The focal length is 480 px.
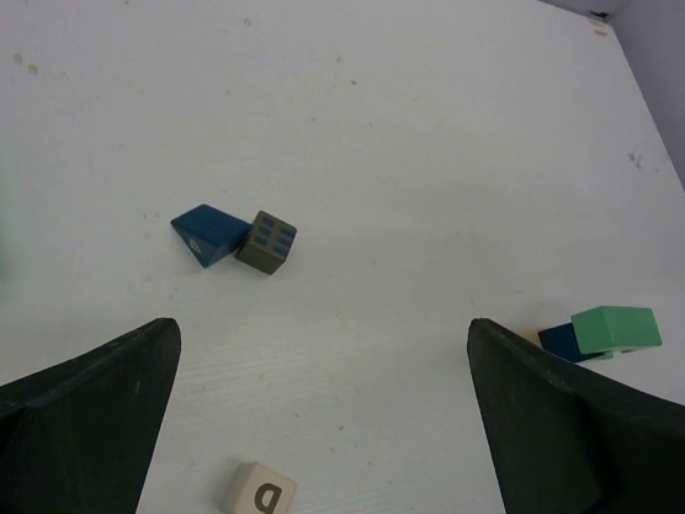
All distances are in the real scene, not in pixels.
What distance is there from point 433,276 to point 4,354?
0.314 metres

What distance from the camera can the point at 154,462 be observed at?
0.895ft

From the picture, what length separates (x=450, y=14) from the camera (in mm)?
583

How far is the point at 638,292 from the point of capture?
0.562 metres

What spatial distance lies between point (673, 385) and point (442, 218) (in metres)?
0.338

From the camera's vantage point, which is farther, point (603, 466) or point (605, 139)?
point (605, 139)

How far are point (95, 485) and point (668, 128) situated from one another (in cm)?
87.2

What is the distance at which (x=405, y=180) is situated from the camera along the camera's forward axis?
44.7cm

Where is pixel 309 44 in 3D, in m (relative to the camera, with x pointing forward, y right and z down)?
(0.455, -0.031, -0.198)

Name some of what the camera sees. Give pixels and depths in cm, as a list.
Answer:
- blue wedge (208, 233): 30.9 cm

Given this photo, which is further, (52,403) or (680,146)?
(680,146)

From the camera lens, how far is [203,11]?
1.354 feet

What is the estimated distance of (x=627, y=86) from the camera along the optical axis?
0.732 m

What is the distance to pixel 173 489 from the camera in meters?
0.272

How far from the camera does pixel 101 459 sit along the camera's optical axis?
0.102 meters

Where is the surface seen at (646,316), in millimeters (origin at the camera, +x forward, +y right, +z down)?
(371, 238, 46)

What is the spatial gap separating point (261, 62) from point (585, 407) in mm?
409

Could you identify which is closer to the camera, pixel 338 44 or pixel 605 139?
pixel 338 44
